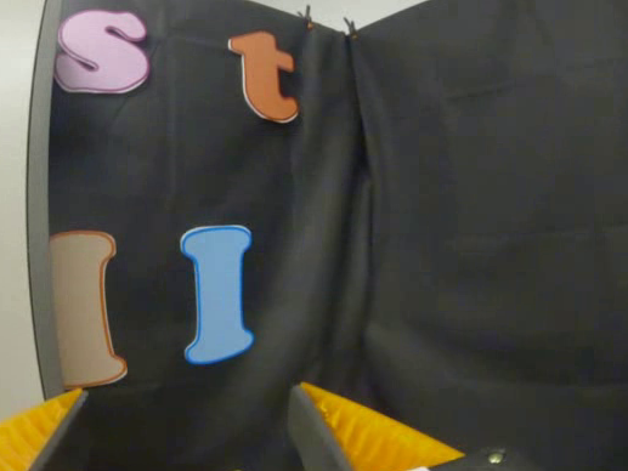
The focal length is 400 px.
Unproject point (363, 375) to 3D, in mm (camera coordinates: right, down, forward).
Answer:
(153, 411, 974)

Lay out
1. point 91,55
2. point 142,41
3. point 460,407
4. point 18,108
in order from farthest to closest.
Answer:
1. point 460,407
2. point 142,41
3. point 91,55
4. point 18,108

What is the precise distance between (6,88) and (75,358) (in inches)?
22.10

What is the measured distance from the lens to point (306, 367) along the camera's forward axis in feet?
2.87

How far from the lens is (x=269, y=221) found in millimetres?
831

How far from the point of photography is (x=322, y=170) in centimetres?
91.8

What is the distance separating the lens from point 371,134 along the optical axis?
1.01 meters

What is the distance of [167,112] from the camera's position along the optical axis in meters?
0.68

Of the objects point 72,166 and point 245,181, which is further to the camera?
point 245,181

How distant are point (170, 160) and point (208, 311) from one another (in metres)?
0.34

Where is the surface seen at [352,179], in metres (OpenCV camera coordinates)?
(0.102, -0.157, 0.968)

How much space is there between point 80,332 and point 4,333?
430 millimetres

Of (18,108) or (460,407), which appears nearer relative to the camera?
(18,108)

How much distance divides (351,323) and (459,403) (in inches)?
14.02

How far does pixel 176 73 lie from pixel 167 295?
51.2 centimetres

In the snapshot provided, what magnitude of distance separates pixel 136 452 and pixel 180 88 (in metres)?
0.87

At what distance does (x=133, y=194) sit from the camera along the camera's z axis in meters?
0.64

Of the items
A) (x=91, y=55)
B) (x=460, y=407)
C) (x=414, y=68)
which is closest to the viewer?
(x=91, y=55)

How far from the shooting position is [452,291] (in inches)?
32.83

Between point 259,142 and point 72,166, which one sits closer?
point 72,166

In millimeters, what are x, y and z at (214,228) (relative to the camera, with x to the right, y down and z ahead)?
(-195, -15, 749)

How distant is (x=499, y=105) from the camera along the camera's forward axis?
2.505 ft

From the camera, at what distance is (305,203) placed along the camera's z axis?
88.6 cm
